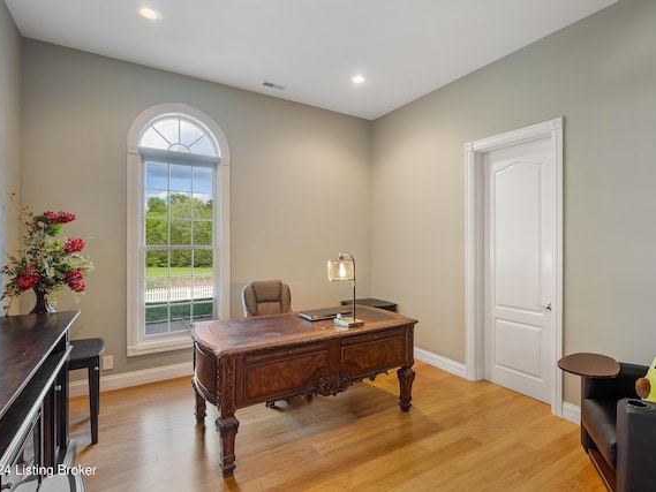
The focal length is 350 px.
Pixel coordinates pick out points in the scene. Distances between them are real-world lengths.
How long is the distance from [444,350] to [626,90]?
9.49ft

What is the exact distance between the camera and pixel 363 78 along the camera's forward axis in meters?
3.81

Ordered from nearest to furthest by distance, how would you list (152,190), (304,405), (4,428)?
1. (4,428)
2. (304,405)
3. (152,190)

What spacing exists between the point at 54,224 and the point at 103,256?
884 millimetres

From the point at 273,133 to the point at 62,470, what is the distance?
360cm

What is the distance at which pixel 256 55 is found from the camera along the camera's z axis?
3.39 meters

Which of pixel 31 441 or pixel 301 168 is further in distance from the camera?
pixel 301 168

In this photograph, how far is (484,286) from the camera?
369cm

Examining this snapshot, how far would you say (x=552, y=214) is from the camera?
9.71 feet

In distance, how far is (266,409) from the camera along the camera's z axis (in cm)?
306

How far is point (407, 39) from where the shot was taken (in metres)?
3.06

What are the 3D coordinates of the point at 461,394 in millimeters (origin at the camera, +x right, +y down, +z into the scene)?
(1277, 1416, 3324)

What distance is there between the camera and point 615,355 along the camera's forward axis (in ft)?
8.38

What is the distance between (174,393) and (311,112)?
11.7ft

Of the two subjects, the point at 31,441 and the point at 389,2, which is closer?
the point at 31,441

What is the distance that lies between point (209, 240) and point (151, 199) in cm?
71

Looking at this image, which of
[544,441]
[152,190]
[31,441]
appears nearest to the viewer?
[31,441]

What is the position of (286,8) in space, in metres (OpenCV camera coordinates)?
(-0.31, -1.81, 2.70)

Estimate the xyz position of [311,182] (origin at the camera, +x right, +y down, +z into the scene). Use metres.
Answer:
(-0.20, -0.82, 4.61)

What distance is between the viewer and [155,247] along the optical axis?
374 centimetres

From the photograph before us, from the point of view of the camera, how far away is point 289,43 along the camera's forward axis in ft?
10.4

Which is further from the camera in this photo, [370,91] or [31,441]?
[370,91]

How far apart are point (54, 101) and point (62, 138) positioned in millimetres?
327
